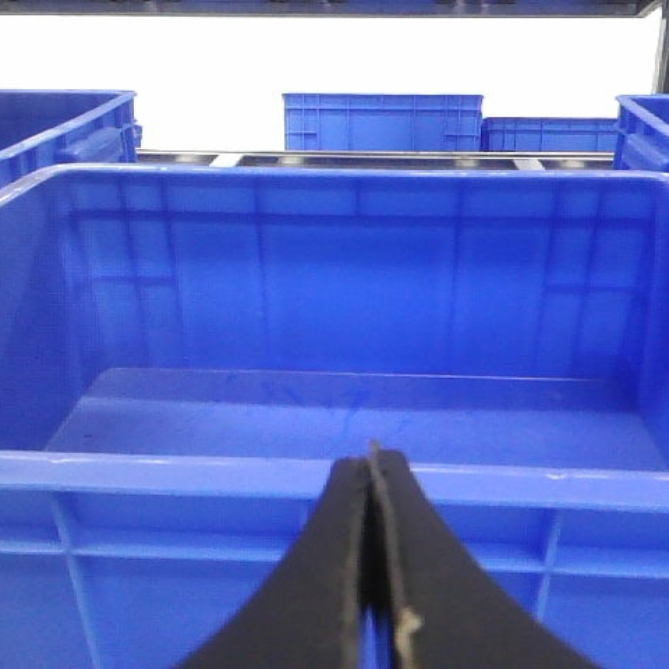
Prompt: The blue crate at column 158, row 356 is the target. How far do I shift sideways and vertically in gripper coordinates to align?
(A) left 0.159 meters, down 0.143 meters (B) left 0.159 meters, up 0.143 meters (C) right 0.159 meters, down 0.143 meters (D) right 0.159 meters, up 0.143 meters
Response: (A)

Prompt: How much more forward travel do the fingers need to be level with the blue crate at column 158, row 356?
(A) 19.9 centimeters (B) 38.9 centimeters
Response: (B)

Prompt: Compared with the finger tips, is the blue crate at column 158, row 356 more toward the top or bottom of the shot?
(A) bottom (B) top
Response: (B)

